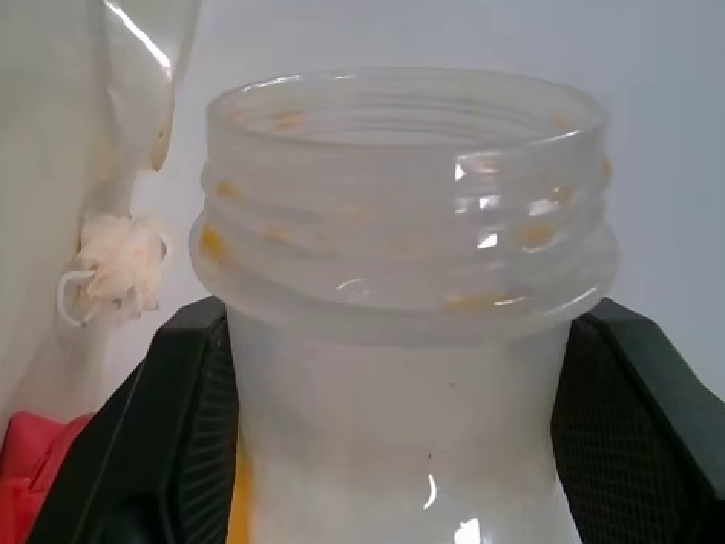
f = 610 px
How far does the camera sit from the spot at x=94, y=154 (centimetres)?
51.1

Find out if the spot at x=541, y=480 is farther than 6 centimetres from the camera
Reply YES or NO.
YES

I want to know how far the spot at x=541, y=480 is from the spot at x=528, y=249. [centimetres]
3.7

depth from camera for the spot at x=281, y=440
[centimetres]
8.4

